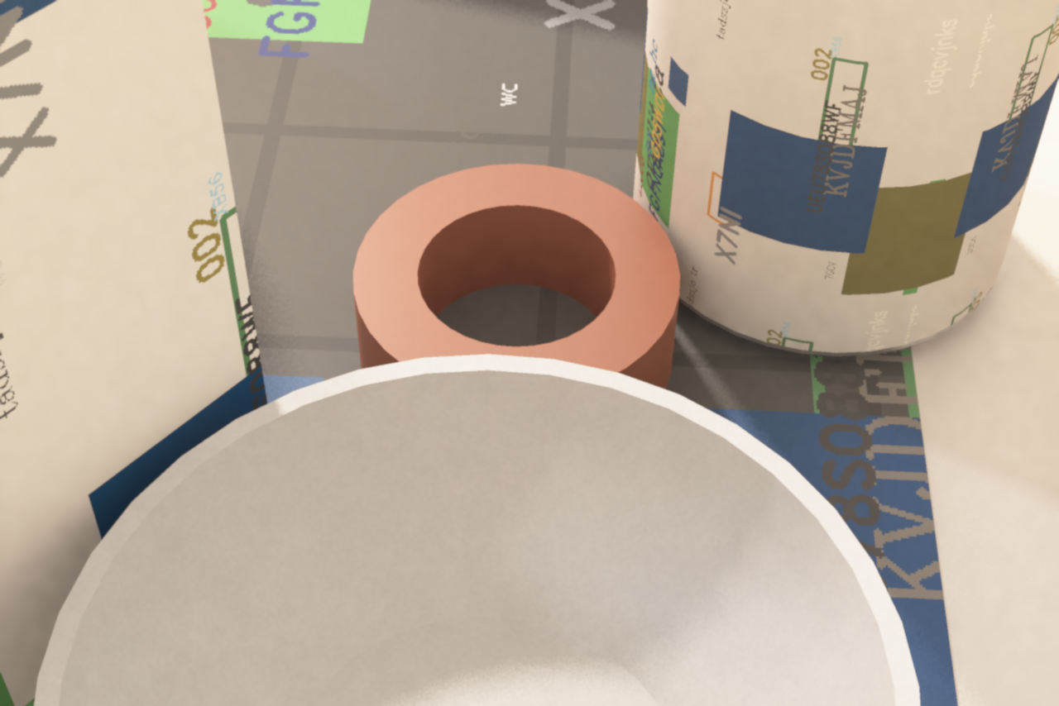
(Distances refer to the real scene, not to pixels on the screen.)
The estimated distance from the point at (1053,111) to the point at (1001,20) is 10.4 cm.
A string stretched from the point at (842,602) to the point at (27,699) would measure 11.5 cm.
Out of the point at (1053,111) and the point at (27,699), closest to the camera is the point at (27,699).
Seen from the camera, the point at (1001,20) lies at a depth of 23.6 cm.
